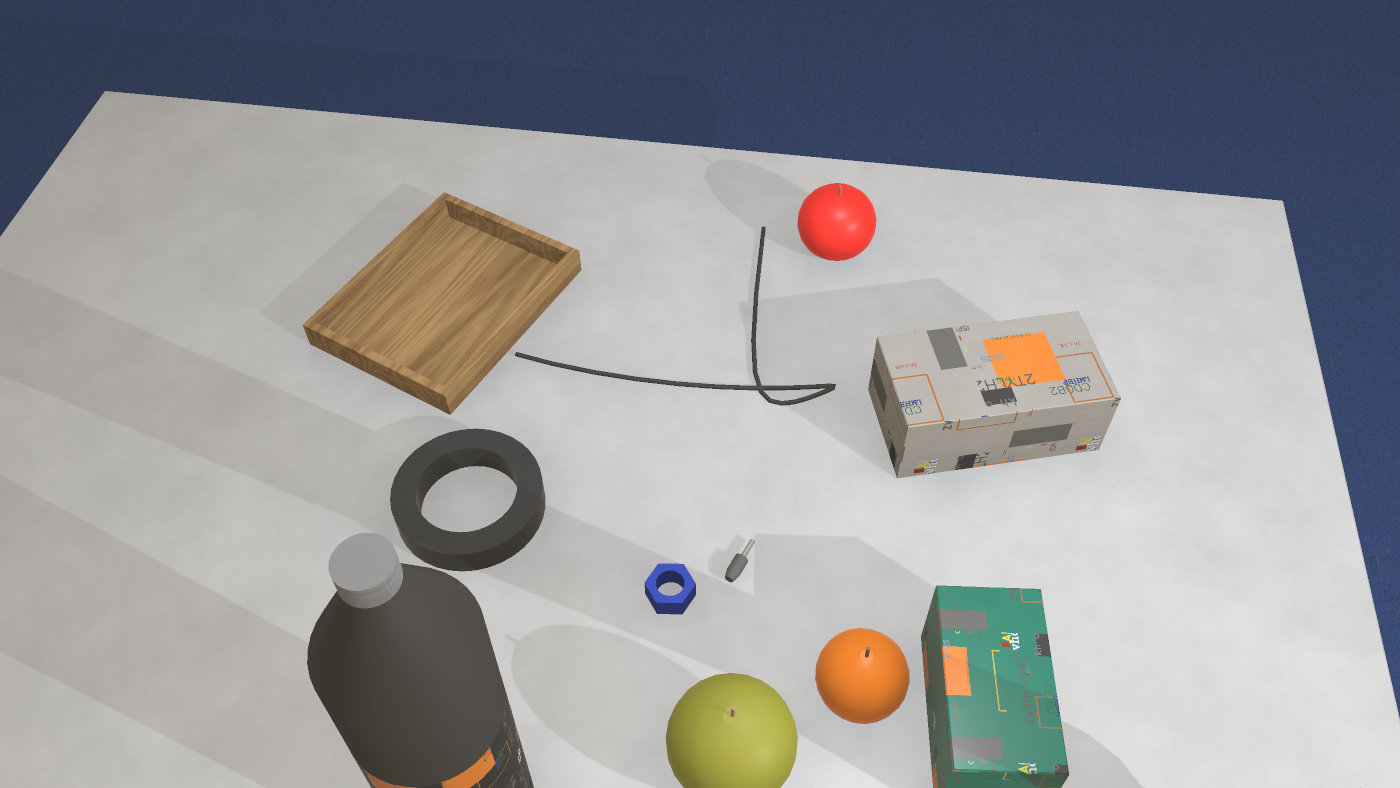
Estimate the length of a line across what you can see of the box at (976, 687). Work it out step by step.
Physical span ≈ 8.5 cm
Edge pixels: (925, 692), (1054, 681)
Apparent span = √((1054 − 925)² + (692 − 681)²) = 129 px
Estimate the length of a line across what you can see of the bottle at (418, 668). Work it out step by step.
Physical span ≈ 8.4 cm
Edge pixels: (320, 698), (491, 647)
Apparent span = √((491 − 320)² + (698 − 647)²) = 178 px
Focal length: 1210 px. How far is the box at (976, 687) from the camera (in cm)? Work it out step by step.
Depth = focal length × physical span / apparent span = 1210 × 8.5 / 129 = 79.7 cm
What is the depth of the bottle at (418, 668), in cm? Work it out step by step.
Depth = focal length × physical span / apparent span = 1210 × 8.4 / 178 = 57.1 cm
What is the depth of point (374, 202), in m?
1.144
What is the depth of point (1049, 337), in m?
0.948
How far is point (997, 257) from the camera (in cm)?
109.7
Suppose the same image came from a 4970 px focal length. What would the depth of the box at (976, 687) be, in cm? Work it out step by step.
Depth = focal length × physical span / apparent span = 4970 × 8.5 / 129 = 327.5 cm
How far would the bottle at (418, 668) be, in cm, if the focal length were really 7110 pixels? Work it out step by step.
Depth = focal length × physical span / apparent span = 7110 × 8.4 / 178 = 335.5 cm
